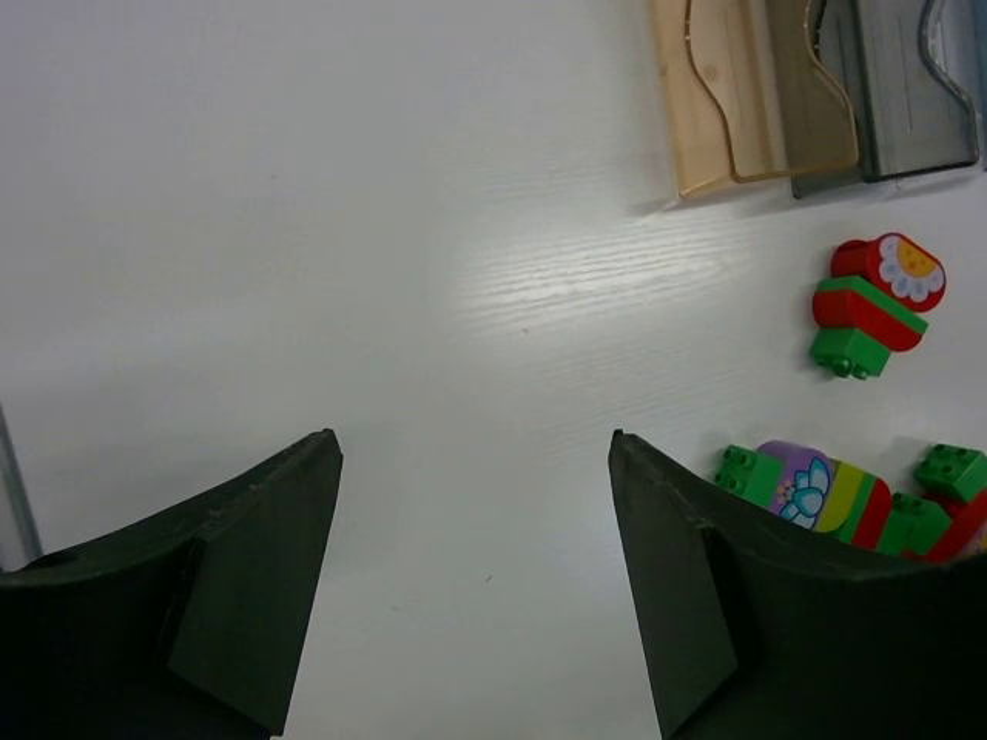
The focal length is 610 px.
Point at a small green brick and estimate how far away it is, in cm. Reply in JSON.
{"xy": [844, 350], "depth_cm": 37.6}
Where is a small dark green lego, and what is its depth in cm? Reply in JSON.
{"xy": [950, 470], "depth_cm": 40.3}
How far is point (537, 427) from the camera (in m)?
0.368
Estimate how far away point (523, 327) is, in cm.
36.3
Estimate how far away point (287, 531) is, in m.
0.116
